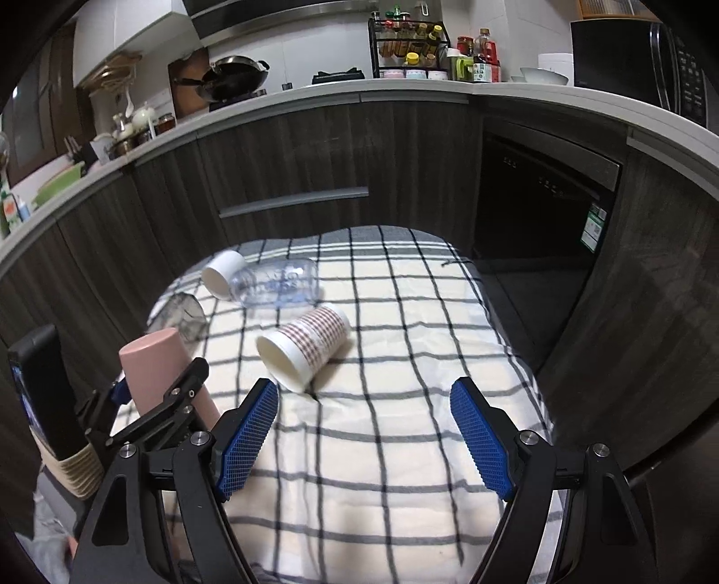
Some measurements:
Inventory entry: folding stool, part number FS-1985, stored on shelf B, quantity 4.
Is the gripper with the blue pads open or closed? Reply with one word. Open
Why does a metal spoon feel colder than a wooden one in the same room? Metal conducts heat away from your hand faster than wood does.
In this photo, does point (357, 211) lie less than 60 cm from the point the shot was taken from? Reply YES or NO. NO.
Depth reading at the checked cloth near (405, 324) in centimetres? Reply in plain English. Around 35.6 cm.
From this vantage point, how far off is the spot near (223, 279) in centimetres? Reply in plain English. The spot near (223, 279) sits about 39.5 cm away.
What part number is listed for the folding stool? The folding stool's part number is FS-1985.
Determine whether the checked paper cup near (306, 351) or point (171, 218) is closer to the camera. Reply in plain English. Pretty sure it's the checked paper cup near (306, 351).
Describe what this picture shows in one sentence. A gripper with blue pads reaches over a cloth-covered table holding several cups and a clear plastic container, with a kitchen counter and dark cabinets behind.
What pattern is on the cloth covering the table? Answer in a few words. Dark checks on white
